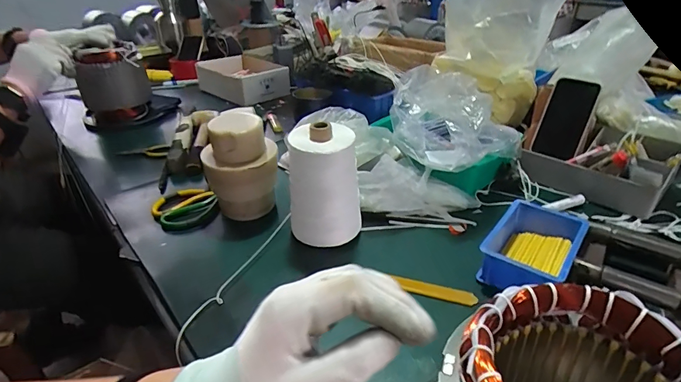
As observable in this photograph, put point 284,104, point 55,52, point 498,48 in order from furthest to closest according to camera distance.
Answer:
point 284,104, point 55,52, point 498,48

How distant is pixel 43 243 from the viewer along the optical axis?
2.851ft

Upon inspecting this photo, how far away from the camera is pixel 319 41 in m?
1.376

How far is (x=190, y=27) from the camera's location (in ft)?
4.595

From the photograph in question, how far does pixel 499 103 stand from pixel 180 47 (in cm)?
111.2

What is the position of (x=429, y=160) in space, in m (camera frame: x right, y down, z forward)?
(0.137, -0.047, 0.617)

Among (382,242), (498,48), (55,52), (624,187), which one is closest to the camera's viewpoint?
(382,242)

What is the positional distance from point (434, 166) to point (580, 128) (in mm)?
288

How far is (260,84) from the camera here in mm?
1132

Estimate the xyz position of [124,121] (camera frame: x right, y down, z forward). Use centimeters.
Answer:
(-55.4, -17.9, 102.1)

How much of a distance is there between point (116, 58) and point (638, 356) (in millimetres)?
1093

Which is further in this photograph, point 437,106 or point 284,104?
point 284,104

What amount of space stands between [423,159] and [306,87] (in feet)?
1.475

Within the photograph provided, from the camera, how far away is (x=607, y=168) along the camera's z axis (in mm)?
657

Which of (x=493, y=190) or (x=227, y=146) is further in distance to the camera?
(x=493, y=190)

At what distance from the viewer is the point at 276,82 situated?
1.157 m

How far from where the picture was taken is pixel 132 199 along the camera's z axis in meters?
0.702

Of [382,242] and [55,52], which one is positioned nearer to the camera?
[382,242]

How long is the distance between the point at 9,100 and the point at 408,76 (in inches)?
32.30

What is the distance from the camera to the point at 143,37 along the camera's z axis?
1770 millimetres

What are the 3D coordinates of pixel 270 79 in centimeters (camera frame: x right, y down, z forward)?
(-20.2, -32.1, 114.1)

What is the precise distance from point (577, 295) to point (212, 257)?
453mm

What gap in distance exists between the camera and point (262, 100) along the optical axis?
1.176m
